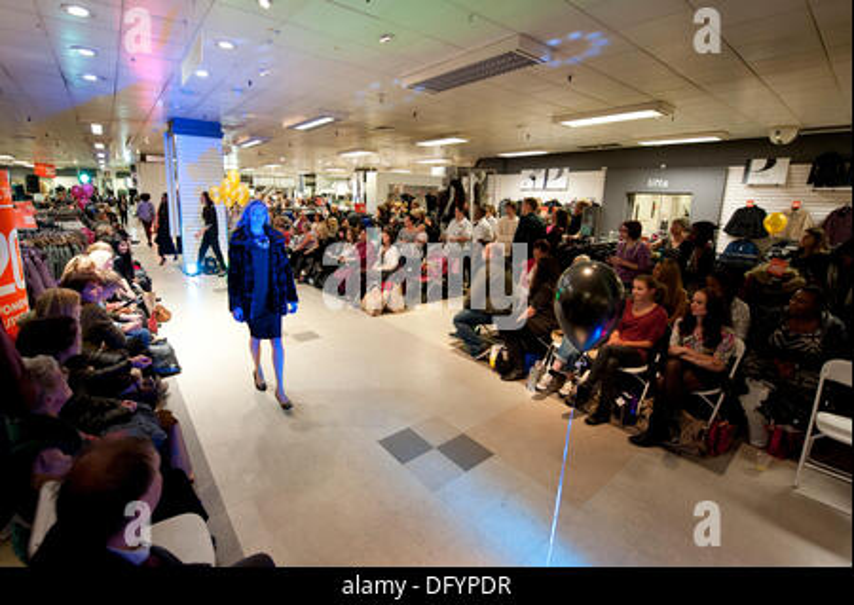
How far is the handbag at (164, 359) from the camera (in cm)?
355.0
